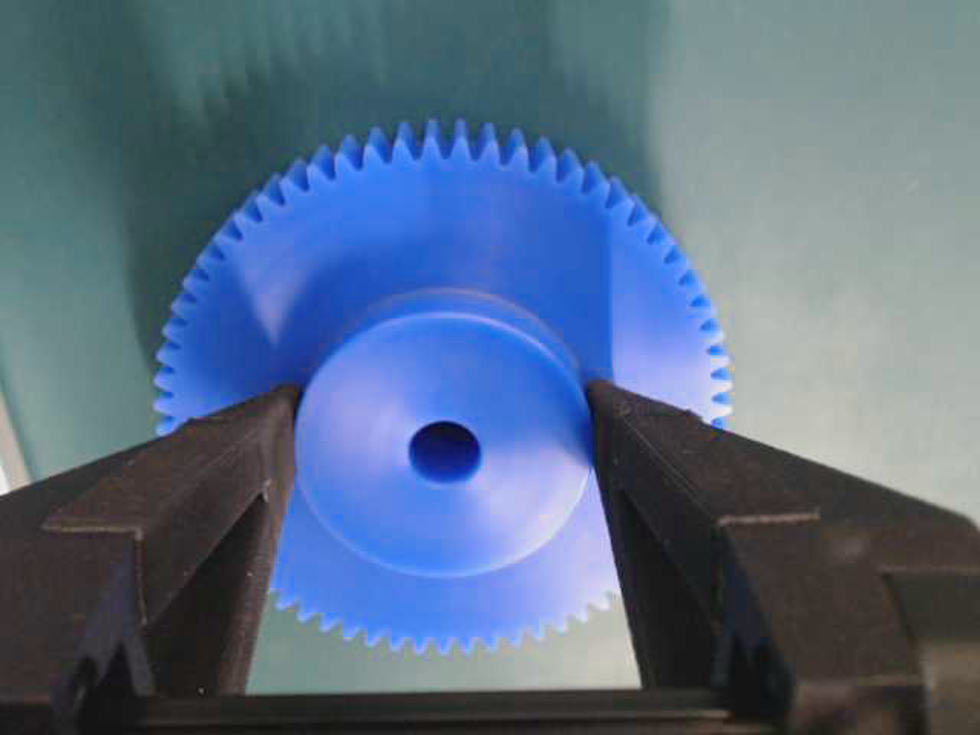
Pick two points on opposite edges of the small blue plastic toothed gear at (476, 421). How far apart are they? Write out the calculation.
True size: about 9.6 cm
Opposite edges: (297, 161), (602, 605)
Apparent size = sqrt((602 - 297)^2 + (605 - 161)^2) = 539 px
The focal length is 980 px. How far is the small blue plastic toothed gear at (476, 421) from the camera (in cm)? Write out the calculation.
Depth = focal length * true size / apparent size = 980 * 9.6 / 539 = 17.5 cm
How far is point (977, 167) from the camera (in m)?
0.17
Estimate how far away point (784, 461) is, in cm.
11.6
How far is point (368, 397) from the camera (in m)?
0.16
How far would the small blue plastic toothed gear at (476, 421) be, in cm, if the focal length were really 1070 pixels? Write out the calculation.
Depth = focal length * true size / apparent size = 1070 * 9.6 / 539 = 19.1 cm
